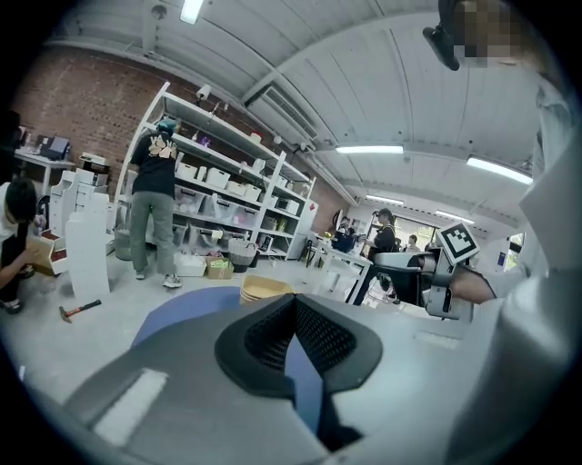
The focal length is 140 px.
Compared with the spot at x=320, y=217, is the spot at x=366, y=177 closer to the camera? Write 1 for yes and 0 for no. -> 1
Which sits in front relative to the camera, the spot at x=262, y=118 or the spot at x=340, y=248? -> the spot at x=340, y=248
Is the spot at x=234, y=232 further back in the scene than the spot at x=280, y=183? Write 1 for yes and 0 for no. -> 0
camera to the spot at x=275, y=145 distance pls
No need to be exact. -> roughly 9 ft
Can you estimate how far the spot at x=262, y=118 is from the spot at x=234, y=232? No need to be exact. -> roughly 7 ft
